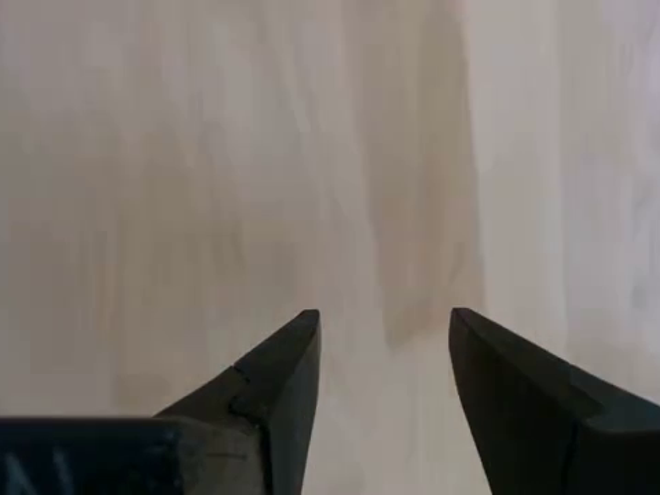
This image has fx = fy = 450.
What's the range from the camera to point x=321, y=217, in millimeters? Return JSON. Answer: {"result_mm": 145}
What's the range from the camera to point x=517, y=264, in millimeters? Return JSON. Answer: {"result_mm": 182}
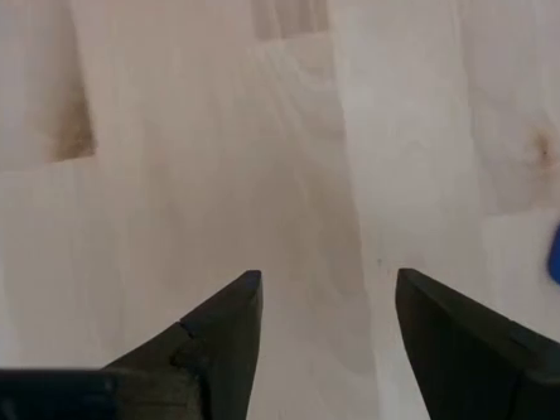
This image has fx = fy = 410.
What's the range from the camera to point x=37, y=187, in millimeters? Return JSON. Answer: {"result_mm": 155}
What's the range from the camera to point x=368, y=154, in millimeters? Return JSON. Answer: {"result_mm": 150}
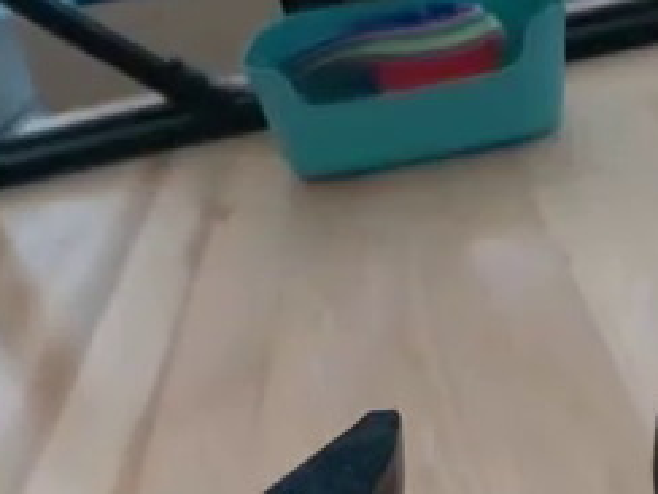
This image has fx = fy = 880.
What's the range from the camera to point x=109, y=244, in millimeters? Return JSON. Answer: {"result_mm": 544}
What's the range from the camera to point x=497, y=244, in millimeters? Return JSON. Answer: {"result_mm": 421}
